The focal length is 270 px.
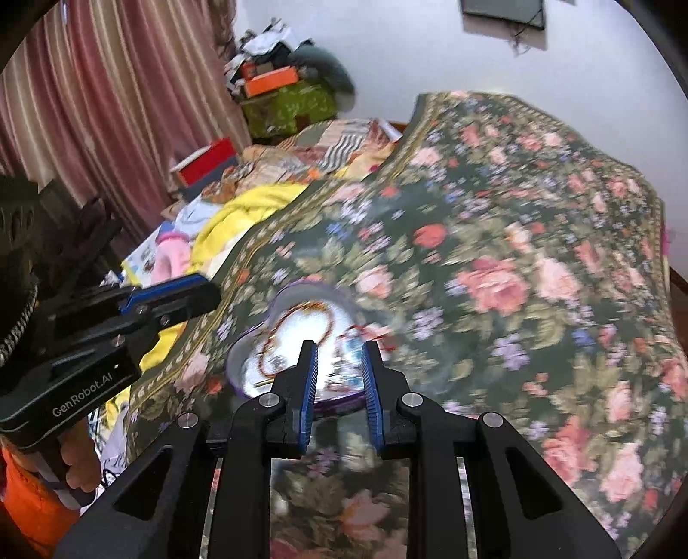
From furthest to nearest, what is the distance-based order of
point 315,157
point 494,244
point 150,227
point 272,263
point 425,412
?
point 150,227, point 315,157, point 272,263, point 494,244, point 425,412

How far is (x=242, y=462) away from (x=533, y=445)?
0.197 meters

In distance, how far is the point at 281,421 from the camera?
2.84 inches

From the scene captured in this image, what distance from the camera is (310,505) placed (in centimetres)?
12.5

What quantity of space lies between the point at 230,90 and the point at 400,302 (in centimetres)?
173.9

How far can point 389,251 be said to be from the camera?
24.9 cm

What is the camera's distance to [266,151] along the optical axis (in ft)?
2.767

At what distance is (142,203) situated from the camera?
1.224 m

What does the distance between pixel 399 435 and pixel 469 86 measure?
1.505 meters

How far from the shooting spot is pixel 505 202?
28.4 centimetres

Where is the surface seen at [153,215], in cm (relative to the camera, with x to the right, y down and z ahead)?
(-110.1, -42.1, 130.2)

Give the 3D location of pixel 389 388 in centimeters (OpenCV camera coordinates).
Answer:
(1.9, 3.6, 8.5)

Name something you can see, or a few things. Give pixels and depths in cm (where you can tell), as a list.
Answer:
- floral bedspread (494, 257): 20.2 cm
- purple heart-shaped jewelry tin (300, 339)

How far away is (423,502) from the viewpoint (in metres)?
0.041

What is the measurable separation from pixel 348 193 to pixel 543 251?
23.2 centimetres

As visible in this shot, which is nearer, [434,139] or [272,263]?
[272,263]

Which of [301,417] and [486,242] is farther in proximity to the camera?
[486,242]

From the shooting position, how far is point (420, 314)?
0.208m
